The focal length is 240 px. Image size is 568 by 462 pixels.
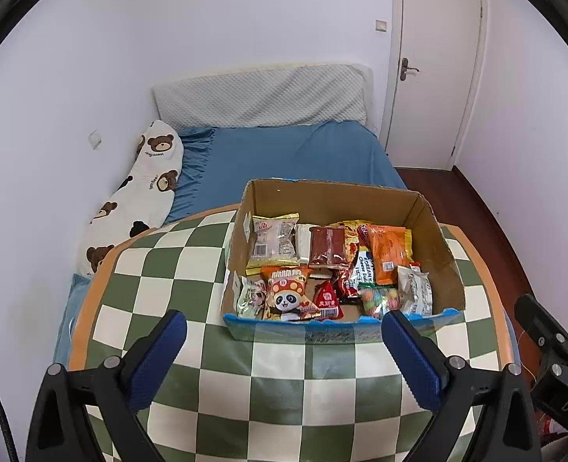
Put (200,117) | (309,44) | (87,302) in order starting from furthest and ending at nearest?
(200,117), (309,44), (87,302)

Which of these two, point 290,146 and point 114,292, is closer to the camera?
point 114,292

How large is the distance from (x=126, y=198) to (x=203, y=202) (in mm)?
389

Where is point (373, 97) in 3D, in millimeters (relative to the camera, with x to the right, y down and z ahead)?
(659, -988, 1467)

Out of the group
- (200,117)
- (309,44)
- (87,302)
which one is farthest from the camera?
(200,117)

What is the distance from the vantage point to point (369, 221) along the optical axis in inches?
17.37

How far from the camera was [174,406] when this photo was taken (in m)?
0.250

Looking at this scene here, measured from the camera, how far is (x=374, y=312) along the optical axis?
0.325 m

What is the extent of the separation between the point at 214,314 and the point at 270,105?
1.479 meters

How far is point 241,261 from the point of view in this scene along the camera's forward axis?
0.347 metres

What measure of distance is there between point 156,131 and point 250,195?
1.210 metres

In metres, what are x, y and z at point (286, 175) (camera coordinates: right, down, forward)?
(0.011, -0.273, 1.151)

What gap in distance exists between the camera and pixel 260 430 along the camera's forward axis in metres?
0.245

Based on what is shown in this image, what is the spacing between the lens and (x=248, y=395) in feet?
0.896

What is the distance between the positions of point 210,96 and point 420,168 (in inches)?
75.01

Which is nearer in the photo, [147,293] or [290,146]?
[147,293]

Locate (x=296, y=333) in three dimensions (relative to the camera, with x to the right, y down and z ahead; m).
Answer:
(0.016, 0.127, 0.274)

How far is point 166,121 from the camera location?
144.4 centimetres

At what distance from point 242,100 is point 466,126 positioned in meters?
1.931

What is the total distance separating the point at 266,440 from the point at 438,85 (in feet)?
7.193

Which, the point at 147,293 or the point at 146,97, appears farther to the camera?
the point at 146,97

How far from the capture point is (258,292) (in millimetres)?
332

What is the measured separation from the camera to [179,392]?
0.264 metres
